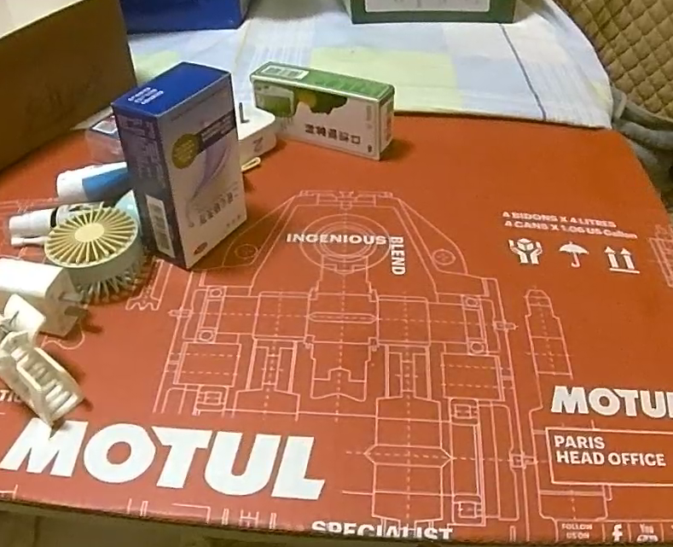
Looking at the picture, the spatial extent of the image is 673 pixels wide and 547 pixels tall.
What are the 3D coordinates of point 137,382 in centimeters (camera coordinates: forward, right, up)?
(34.6, -11.3, -6.1)

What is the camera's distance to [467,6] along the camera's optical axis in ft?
2.34

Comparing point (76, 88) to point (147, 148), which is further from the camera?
point (76, 88)

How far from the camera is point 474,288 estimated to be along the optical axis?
0.41 m

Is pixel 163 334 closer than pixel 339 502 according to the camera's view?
No

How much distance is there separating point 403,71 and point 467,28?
15.6cm

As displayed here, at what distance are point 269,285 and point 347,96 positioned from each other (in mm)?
176

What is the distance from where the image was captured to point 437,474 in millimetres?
308

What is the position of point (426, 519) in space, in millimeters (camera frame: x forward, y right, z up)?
(290, 47, -115)

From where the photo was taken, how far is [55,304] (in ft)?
1.17

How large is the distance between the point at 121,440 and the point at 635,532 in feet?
0.91

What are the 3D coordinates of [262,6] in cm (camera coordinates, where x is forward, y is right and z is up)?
(76.4, -7.8, 34.4)

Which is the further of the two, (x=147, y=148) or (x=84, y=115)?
(x=84, y=115)

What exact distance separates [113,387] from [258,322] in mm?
95

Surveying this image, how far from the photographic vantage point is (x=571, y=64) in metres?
0.67

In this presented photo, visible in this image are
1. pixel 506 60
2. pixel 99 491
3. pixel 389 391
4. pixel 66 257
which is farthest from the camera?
pixel 506 60

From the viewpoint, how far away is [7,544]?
2.053 ft

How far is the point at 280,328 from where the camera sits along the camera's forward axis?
37.8 centimetres

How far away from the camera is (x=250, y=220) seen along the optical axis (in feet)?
1.49

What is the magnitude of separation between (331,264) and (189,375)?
4.85 inches

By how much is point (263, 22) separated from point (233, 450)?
1.862ft

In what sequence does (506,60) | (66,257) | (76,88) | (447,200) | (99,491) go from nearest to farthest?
(99,491) < (66,257) < (447,200) < (76,88) < (506,60)

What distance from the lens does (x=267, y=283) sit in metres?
0.41
